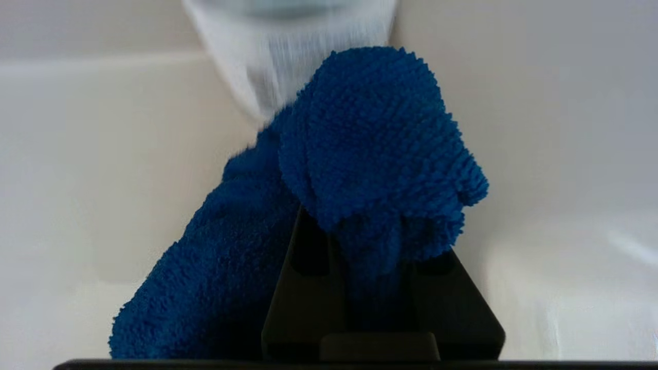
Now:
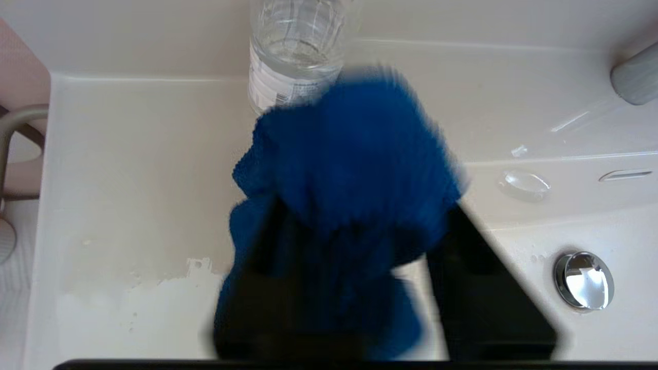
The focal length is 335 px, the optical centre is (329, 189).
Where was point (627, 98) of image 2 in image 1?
out of view
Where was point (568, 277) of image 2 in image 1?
out of view
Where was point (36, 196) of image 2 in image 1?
out of view
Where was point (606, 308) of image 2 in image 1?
out of view
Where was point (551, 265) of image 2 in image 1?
out of view
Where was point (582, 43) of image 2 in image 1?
out of view
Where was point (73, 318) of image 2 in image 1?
out of view
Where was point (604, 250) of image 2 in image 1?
out of view
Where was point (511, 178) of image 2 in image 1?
out of view
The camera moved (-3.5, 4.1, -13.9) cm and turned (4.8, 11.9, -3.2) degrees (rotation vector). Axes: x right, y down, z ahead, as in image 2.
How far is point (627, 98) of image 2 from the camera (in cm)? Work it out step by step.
Same point in image 1: out of view, so can't triangulate
Depth ≈ 34.1 cm
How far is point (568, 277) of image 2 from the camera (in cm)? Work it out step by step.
Same point in image 1: out of view, so can't triangulate
Depth ≈ 39.2 cm
